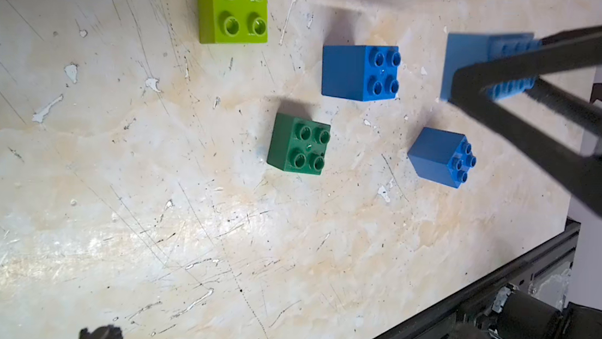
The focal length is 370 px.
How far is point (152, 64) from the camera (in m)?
0.184
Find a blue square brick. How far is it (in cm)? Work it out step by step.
Location: (441, 155)
Opposite edges: (435, 181), (450, 132)
Apparent span = √((450 − 435)² + (181 − 132)²) = 51 px
Real span ≈ 4.1 cm
Depth = focal length × real span ÷ apparent span = 370 × 4.1 ÷ 51 = 29.7 cm
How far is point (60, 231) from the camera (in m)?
0.173
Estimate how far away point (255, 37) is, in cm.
19.3
